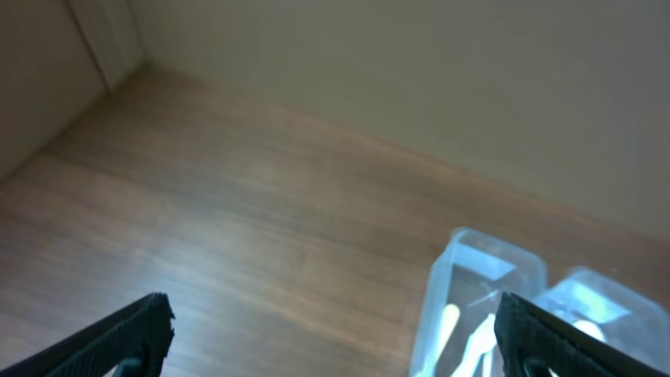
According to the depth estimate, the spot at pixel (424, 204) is 60.2 centimetres from the camera.
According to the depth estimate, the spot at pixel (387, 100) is 58.6 centimetres from the camera.
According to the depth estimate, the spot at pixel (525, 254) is 45.9 centimetres from the camera.
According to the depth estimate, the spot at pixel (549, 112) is 51.0 centimetres from the camera.
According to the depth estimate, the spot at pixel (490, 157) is 62.1 centimetres from the camera.
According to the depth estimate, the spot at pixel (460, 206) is 61.1 centimetres from the camera.
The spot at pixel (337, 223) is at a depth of 55.6 centimetres.
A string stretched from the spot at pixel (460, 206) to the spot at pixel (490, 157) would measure 10.8 centimetres.
